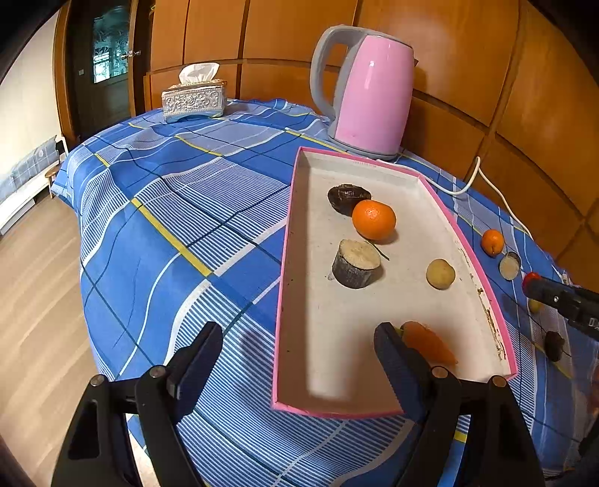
is the carrot near (429, 343) behind the kettle near (369, 92) depth-wise
Options: Yes | No
Answer: No
The tray near (483, 277) and the spot at (374, 96): which one is nearer to the camera?
Options: the spot at (374, 96) | the tray near (483, 277)
Answer: the tray near (483, 277)
distance camera the spot at (399, 136)
Options: 72.7 centimetres | 34.5 centimetres | 16.3 centimetres
Answer: 34.5 centimetres
What's the camera's distance to the spot at (378, 370)?
Options: 18.3 centimetres | 12.9 centimetres
Answer: 12.9 centimetres
Find the depth of the spot at (442, 171).
Options: 41.0 centimetres | 84.3 centimetres
Answer: 41.0 centimetres
Please tell me the depth of the spot at (495, 248) as seen from the camera.
Options: 12.5 centimetres | 23.3 centimetres | 80.9 centimetres | 43.5 centimetres
Answer: 23.3 centimetres
How much is the distance from the tray near (483, 277) to the kettle near (369, 92)?
Options: 56.9 centimetres | 17.4 centimetres | 31.4 centimetres | 9.6 centimetres
Answer: 31.4 centimetres
distance from camera to the spot at (162, 350)?
Options: 25.5 centimetres | 42.4 centimetres | 70.7 centimetres | 15.3 centimetres
Answer: 15.3 centimetres
